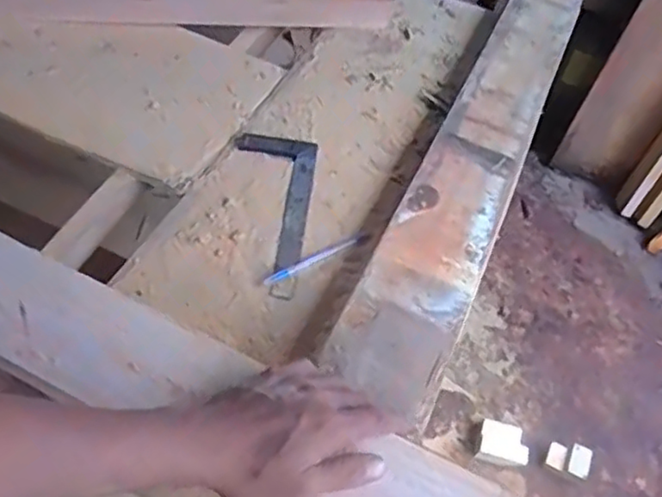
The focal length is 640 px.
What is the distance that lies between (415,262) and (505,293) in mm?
1143

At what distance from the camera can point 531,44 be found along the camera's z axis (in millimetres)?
1061

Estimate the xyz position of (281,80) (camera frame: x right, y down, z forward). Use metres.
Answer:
(-0.075, -0.252, 0.961)

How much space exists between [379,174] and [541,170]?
1456 mm

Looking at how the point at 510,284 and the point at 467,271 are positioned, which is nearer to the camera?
the point at 467,271

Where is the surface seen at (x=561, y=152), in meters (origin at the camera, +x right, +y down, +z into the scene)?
(0.760, -0.317, 2.127)

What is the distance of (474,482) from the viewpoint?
443 millimetres

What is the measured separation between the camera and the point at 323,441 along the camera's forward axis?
1.351ft

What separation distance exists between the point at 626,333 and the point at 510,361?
415 mm

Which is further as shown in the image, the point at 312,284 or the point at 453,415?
the point at 453,415

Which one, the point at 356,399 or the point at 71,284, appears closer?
the point at 356,399

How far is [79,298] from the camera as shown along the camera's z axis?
524 millimetres

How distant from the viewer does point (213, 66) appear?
941 mm

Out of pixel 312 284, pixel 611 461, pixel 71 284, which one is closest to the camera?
pixel 71 284

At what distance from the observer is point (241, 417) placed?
16.28 inches

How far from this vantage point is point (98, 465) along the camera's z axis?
350 mm

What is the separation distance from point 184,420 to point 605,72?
1.939 m

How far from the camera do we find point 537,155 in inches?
85.07

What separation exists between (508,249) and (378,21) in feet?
3.285

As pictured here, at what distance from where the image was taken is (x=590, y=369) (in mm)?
1664

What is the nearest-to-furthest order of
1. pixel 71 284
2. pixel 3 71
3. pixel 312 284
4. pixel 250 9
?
1. pixel 71 284
2. pixel 312 284
3. pixel 3 71
4. pixel 250 9

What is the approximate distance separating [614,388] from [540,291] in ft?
1.038

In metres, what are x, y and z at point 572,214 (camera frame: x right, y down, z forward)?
(0.767, -0.109, 2.054)
